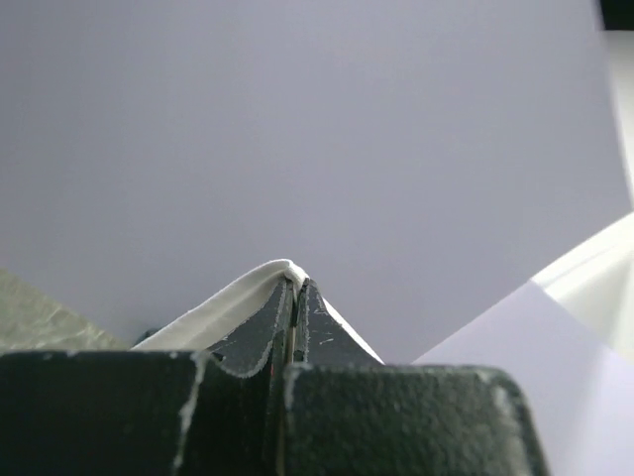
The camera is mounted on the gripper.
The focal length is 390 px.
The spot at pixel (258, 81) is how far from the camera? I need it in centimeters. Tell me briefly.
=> About 68.6cm.
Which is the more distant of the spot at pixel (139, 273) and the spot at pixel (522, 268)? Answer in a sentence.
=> That's the spot at pixel (522, 268).
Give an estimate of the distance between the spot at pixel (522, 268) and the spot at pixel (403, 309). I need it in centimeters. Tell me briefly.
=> approx 35.0cm
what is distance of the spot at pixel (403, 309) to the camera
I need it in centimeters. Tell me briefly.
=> Around 103.5cm.
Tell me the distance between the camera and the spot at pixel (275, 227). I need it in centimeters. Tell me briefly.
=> Roughly 83.5cm from the viewpoint.
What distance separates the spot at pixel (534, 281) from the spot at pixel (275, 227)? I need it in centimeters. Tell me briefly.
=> Roughly 75.4cm.
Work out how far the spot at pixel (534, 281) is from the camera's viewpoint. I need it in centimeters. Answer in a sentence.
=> It's 107.9cm away.
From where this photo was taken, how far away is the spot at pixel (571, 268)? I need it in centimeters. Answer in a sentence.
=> Its depth is about 106.0cm.
